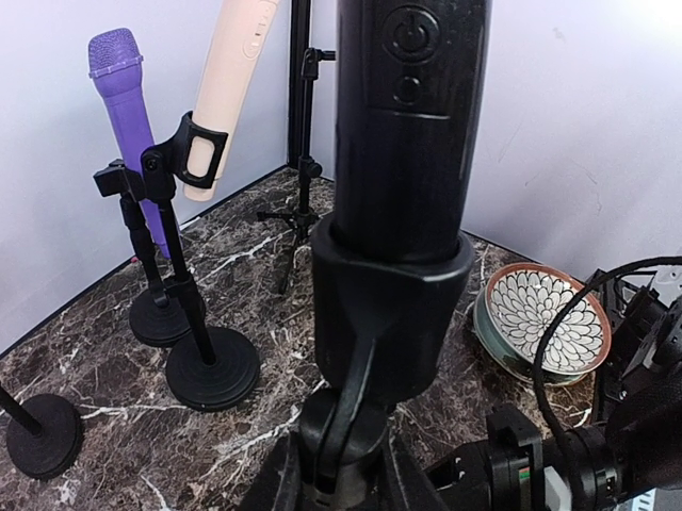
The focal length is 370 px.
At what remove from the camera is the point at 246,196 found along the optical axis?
707mm

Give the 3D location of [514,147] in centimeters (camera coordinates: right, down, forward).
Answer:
(33.2, -20.0, 59.3)

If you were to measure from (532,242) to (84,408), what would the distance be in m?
0.797

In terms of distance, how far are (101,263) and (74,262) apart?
5.2cm

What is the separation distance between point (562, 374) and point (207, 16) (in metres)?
0.737

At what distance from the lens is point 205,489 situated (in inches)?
11.63

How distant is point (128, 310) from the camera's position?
463 mm

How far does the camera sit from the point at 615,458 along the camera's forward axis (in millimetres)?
136

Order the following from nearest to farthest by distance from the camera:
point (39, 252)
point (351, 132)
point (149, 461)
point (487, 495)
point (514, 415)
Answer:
point (351, 132) < point (487, 495) < point (514, 415) < point (149, 461) < point (39, 252)

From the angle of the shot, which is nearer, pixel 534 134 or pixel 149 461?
pixel 149 461

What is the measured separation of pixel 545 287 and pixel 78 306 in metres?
0.718

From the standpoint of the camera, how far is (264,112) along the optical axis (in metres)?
0.715

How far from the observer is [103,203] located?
19.00 inches

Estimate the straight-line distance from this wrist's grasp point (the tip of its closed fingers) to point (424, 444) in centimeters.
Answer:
31.0

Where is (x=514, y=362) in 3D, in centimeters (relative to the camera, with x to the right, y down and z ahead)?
(22.6, 13.1, 40.5)

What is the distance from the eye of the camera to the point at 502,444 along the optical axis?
154 mm

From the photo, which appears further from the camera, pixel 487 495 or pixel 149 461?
pixel 149 461

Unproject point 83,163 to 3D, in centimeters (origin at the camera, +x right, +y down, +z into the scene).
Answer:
(-35.4, -13.3, 42.6)

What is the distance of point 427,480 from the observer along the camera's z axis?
0.216ft

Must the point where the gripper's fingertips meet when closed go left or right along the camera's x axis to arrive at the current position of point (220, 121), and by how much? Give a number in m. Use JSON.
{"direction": "left", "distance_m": 0.075}

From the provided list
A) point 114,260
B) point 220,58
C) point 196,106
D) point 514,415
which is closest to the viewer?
point 514,415

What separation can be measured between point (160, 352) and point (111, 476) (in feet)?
0.557

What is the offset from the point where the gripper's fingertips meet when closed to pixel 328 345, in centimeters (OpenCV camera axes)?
(-0.3, -3.1, 0.0)

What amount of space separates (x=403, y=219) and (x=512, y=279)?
20.04 inches

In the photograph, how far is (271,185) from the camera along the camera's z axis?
0.746m

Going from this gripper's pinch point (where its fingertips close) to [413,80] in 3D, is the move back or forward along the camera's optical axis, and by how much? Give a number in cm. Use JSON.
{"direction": "back", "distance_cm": 3.4}
